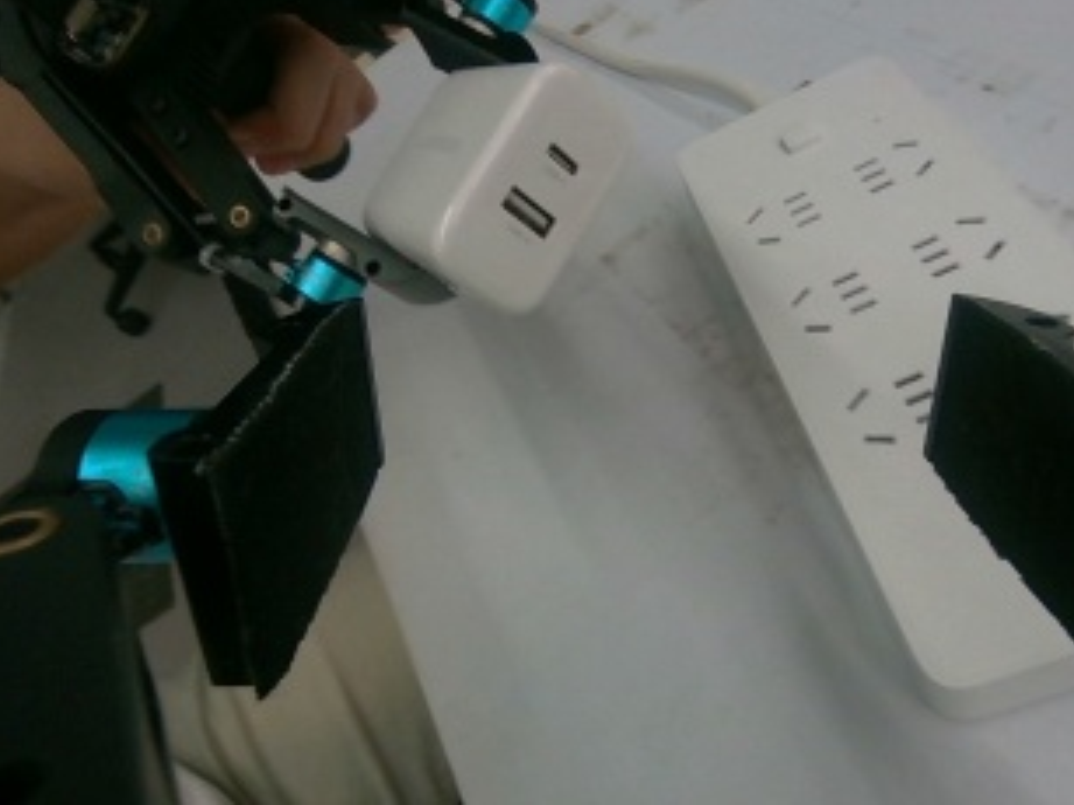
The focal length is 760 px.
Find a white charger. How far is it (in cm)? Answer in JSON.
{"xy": [498, 176], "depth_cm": 15.0}
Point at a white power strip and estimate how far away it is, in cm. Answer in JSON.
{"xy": [865, 218], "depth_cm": 24.2}
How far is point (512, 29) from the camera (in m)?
0.18
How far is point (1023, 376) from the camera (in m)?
0.09
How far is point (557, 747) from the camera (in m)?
0.22
